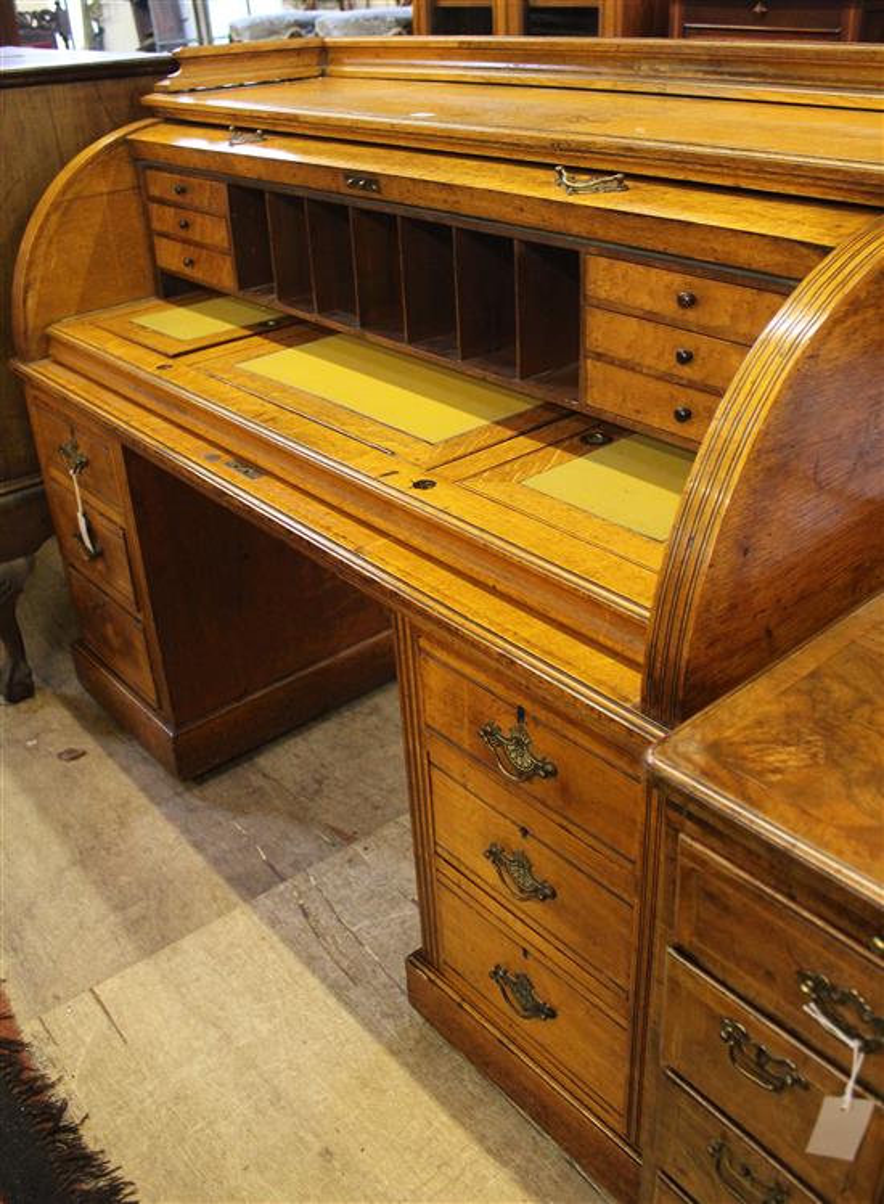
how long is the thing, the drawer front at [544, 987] About 0.36 m.
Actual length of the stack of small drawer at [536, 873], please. About 0.58 m.
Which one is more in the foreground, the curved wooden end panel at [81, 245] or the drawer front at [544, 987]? The drawer front.
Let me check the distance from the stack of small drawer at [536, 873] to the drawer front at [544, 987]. About 0.17 m.
